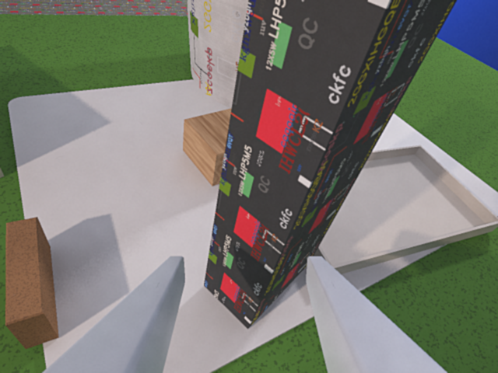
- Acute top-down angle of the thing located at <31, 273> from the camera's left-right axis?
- 64 deg
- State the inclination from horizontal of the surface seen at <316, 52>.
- 90 deg
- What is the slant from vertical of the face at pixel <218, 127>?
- 90 deg
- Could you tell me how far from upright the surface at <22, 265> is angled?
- 90 deg
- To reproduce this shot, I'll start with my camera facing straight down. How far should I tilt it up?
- 46 deg
